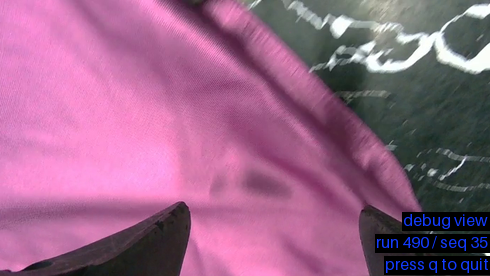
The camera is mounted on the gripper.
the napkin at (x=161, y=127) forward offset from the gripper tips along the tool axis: 3 centimetres
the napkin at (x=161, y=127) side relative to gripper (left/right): left
